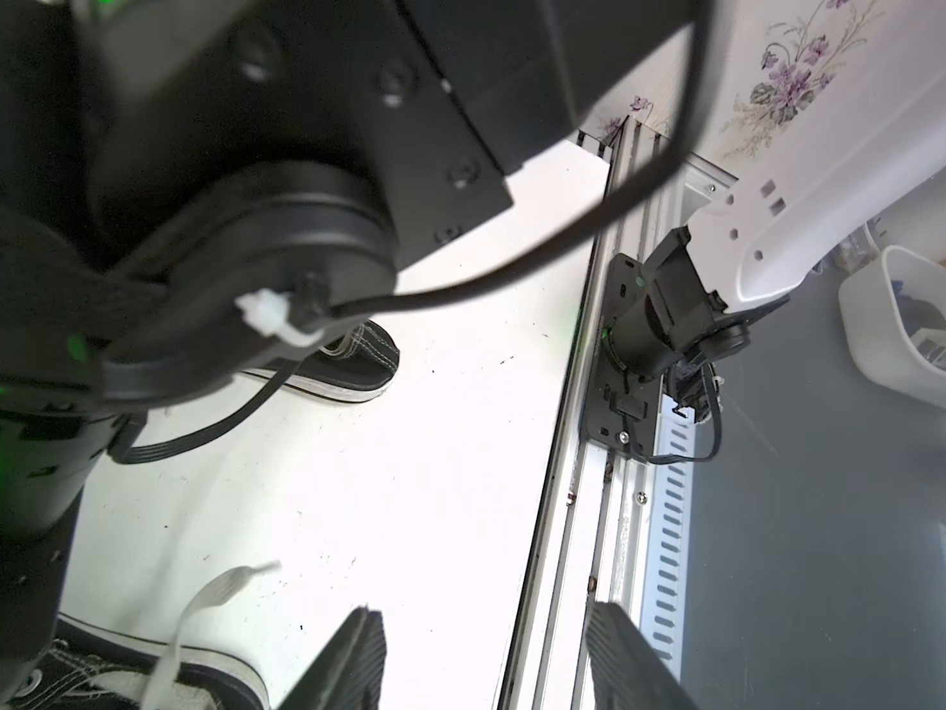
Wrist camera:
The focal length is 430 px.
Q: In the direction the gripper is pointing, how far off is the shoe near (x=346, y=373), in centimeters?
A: About 20.4 cm
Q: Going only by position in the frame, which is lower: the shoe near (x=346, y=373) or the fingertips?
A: The fingertips
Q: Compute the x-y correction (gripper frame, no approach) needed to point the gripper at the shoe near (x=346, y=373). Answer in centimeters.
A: Left 9.9 cm, down 4.2 cm
